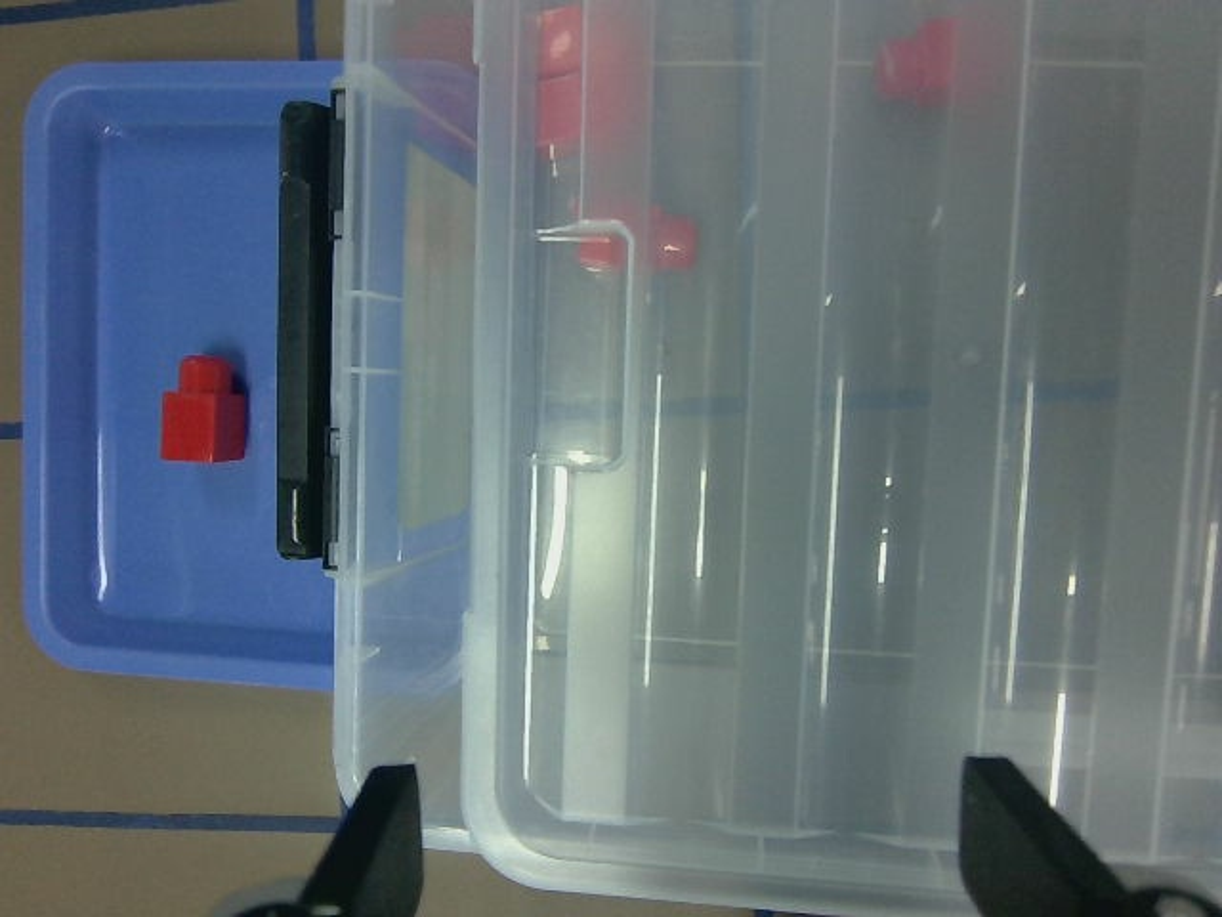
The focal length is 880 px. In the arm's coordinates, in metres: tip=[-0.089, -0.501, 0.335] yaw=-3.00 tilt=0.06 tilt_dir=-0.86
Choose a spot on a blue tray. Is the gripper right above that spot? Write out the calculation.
Blue tray: at (159, 574)
Where the gripper would land: (657, 529)
Error right in the image ≈ -0.283 m
Error up in the image ≈ -0.023 m
Image right, in the arm's axes = (cos(yaw), sin(yaw)) = (cos(-3.00), sin(-3.00)) = (-0.990, -0.141)
Image up, in the arm's axes = (-sin(yaw), cos(yaw)) = (0.141, -0.990)
Move = error right × image right + error up × image up = -0.283 × (-0.990, -0.141) + (-0.023) × (0.141, -0.990) = (0.277, 0.063) m
Target = tip + move = (-0.089, -0.501) + (0.277, 0.063) = (0.188, -0.438) m
Distance to move = √(0.277² + 0.063²) = 0.284 m
Lined up (within 0.02 m)? 0.284 ≥ 0.02, so no
